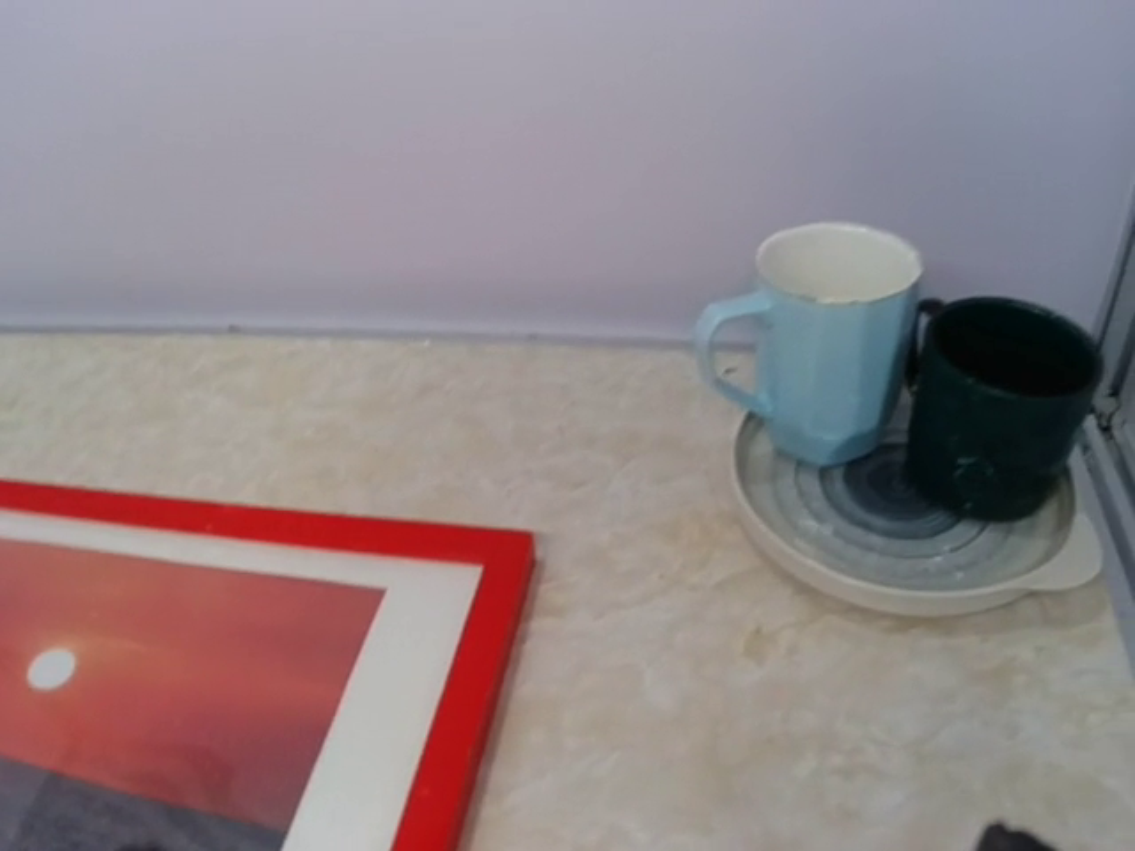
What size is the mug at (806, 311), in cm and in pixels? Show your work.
Actual size ≈ 12.1 cm
Edge pixels: (780, 448), (824, 224)
Size in pixels = √((824 - 780)² + (448 - 224)²) = 228 px
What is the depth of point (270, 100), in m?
0.566
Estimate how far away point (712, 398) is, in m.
0.553
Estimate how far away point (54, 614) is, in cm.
44.4
